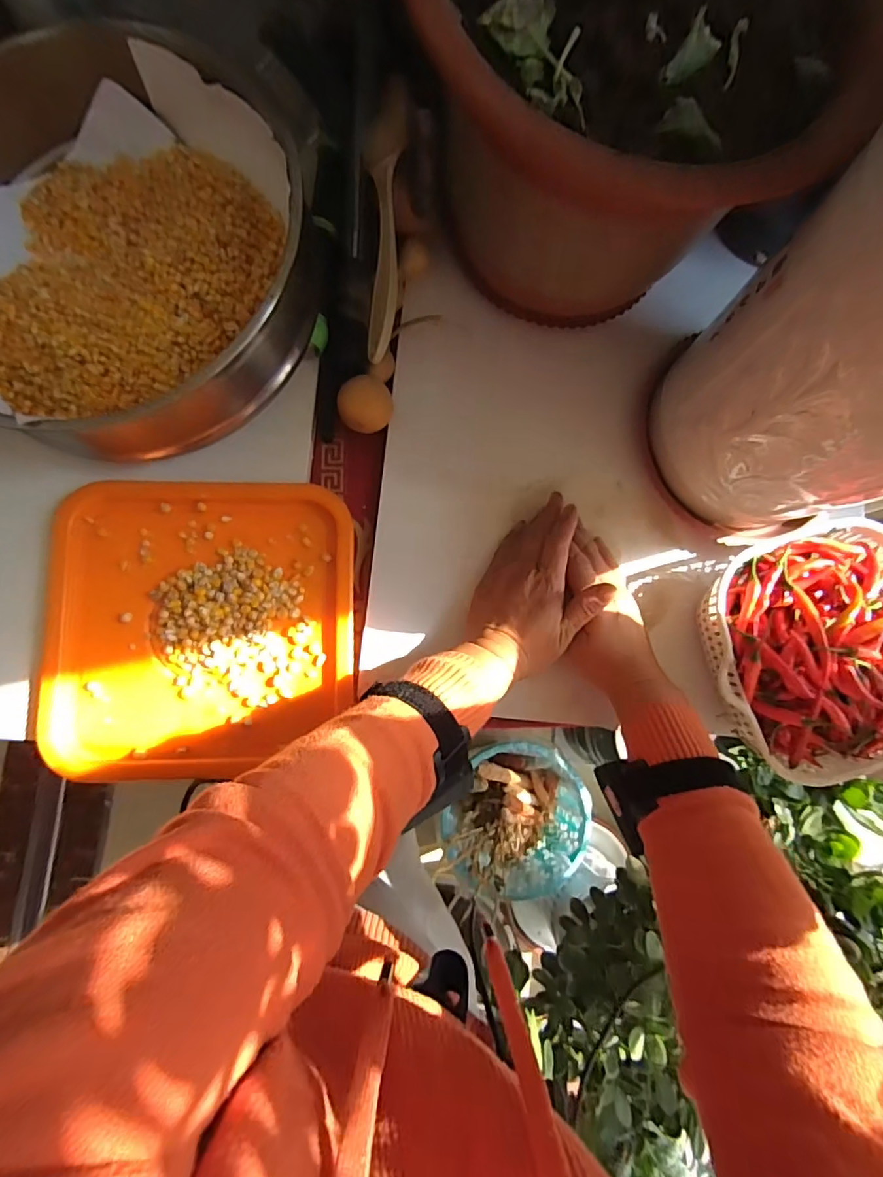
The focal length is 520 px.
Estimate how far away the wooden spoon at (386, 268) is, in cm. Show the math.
Edge pixels: (390, 80), (376, 365)
Real span across the line of sight ~ 24.3 cm
Span in the image = sqrt((390 - 376)**2 + (365 - 80)**2) = 285 px
Depth = focal length * real span / span in the image = 520 * 24.3 / 285 = 44.3 cm
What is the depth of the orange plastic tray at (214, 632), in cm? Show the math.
Edge pixels: (42, 632), (354, 632)
Real span across the line of sight ~ 25.8 cm
Span in the image = 354 - 42 = 312 px
Depth = focal length * real span / span in the image = 520 * 25.8 / 312 = 43.0 cm
